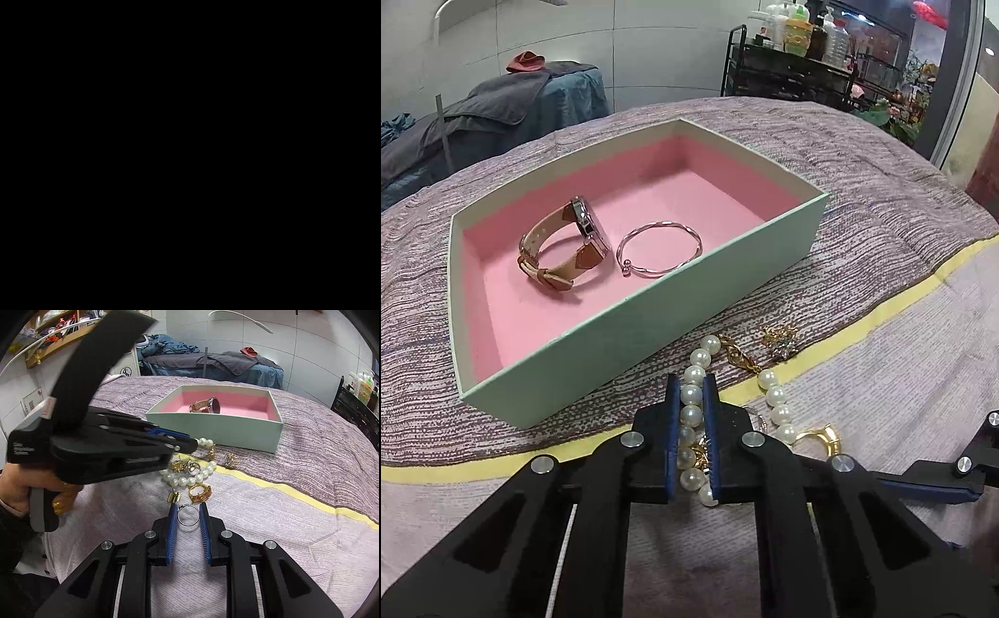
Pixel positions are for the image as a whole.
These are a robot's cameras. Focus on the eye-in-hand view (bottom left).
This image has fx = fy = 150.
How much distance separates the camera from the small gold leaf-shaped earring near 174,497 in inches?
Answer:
Roughly 5.9 inches.
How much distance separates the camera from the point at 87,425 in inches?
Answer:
Roughly 2.7 inches.
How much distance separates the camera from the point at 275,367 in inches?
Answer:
Roughly 29.3 inches.
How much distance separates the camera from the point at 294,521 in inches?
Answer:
Roughly 4.3 inches.
